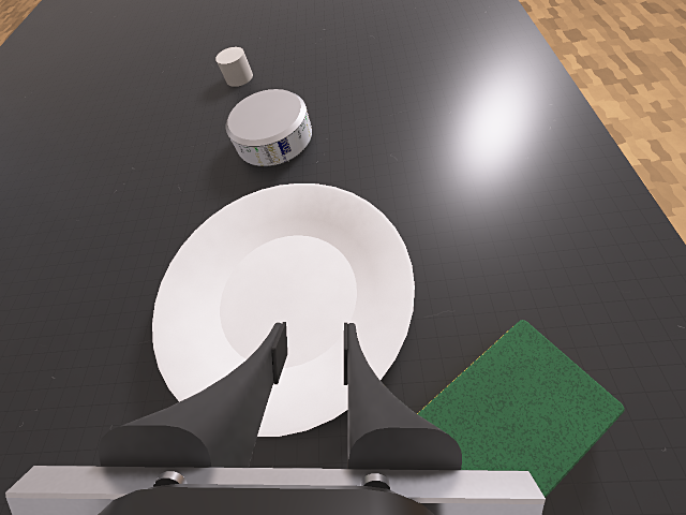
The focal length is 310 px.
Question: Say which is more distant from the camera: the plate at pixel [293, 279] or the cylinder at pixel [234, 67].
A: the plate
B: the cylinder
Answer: B: the cylinder

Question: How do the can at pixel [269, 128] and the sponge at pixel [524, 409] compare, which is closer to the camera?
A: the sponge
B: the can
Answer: A: the sponge

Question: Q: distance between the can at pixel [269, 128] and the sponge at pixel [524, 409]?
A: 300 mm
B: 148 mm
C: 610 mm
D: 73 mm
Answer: A: 300 mm

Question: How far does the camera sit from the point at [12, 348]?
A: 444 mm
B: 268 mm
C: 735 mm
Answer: B: 268 mm

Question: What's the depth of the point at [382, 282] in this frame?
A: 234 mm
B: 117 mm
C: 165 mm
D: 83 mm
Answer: A: 234 mm

